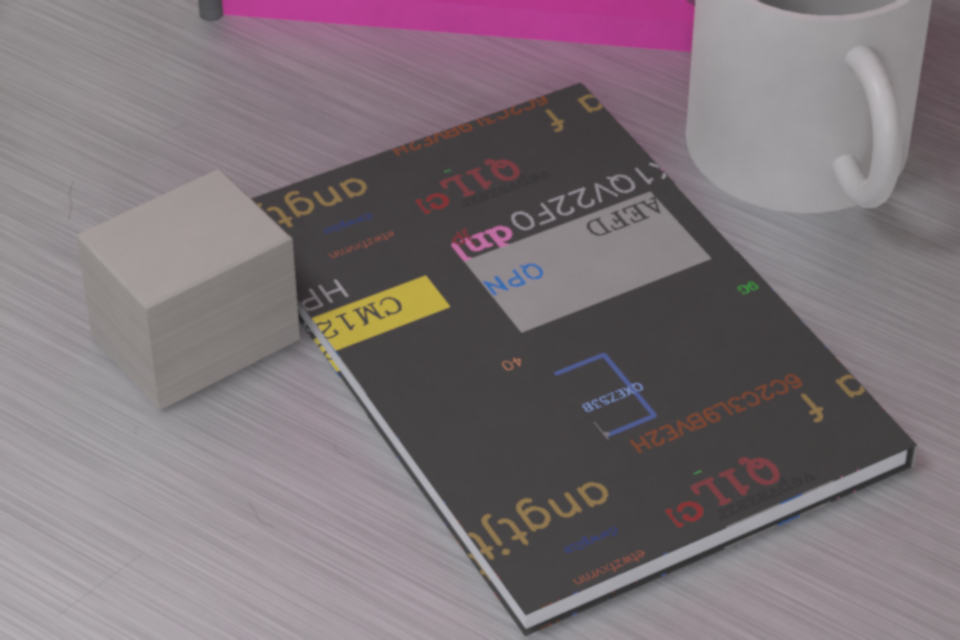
Prompt: Depth estimate for the book located at (x=571, y=355), please.
A. 86.0 cm B. 50.2 cm C. 29.2 cm
Response: A. 86.0 cm

Prompt: How far does the point at (x=629, y=299) lie from the point of view of this shot?
A. 61.8 cm B. 88.0 cm C. 43.4 cm D. 125.3 cm
Response: B. 88.0 cm

Prompt: Say the depth of the mug located at (x=805, y=98).
A. 89.2 cm B. 53.3 cm
Response: A. 89.2 cm

Prompt: The block located at (x=189, y=287) is less than 180 cm from camera, true?
A. No B. Yes
Response: B. Yes

Prompt: From this vantage point, how far off is the point at (x=512, y=283)?
A. 49.6 cm B. 88.6 cm
Response: B. 88.6 cm

Prompt: Distance, the point at (x=396, y=266) to the point at (x=655, y=227)?
A. 6.8 cm B. 19.3 cm C. 9.6 cm D. 13.6 cm
Response: C. 9.6 cm

